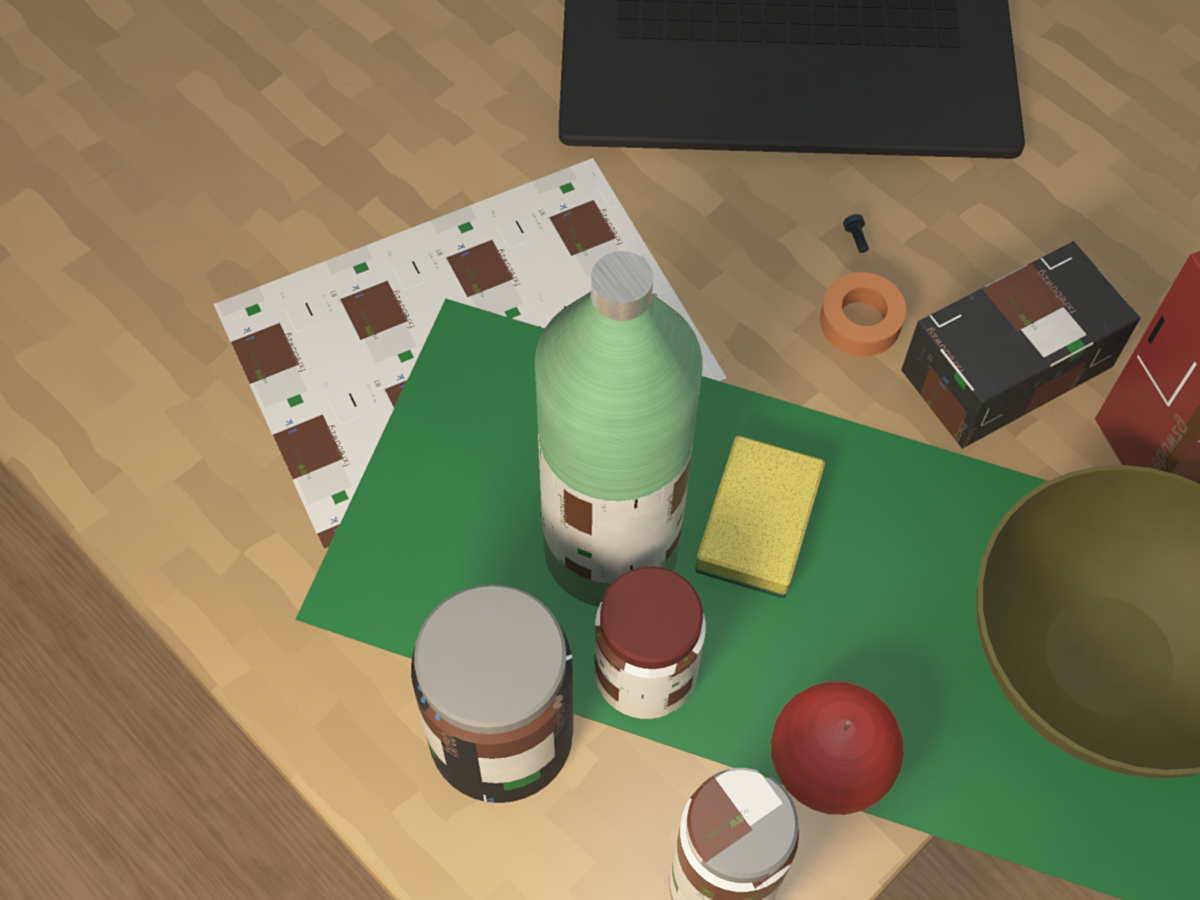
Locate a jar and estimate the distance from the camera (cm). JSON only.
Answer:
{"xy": [648, 642], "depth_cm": 91.6}

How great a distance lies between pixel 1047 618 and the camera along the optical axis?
3.369 feet

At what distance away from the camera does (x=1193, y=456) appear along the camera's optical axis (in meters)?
1.01

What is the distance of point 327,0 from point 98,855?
0.91 metres

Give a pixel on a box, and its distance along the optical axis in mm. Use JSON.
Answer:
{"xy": [1018, 343], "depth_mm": 1054}

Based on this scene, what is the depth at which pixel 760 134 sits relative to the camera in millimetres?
1199

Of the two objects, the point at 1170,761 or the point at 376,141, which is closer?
the point at 1170,761

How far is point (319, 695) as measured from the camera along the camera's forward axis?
1.00m

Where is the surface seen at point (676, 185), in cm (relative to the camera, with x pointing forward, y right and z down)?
(119.1, 5.6, -19.5)

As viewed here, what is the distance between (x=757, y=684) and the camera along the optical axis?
1010 mm

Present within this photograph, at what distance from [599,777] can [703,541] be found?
0.533ft

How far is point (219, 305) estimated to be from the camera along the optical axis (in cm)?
113.7

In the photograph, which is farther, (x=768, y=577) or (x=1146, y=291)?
(x=1146, y=291)

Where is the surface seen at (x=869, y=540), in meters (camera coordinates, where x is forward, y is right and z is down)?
(1.057, 0.176, 0.059)

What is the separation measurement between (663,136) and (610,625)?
1.422 feet

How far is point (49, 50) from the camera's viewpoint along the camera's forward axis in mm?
1244

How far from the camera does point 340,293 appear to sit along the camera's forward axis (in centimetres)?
114.3

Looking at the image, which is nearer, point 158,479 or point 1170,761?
point 1170,761

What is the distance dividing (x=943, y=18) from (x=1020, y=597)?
48.6cm
